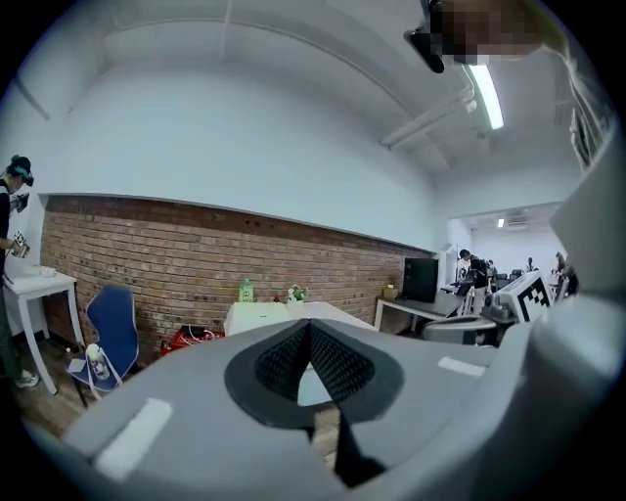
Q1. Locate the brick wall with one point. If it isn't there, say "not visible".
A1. (197, 255)

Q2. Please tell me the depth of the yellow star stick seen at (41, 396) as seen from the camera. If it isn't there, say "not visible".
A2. not visible

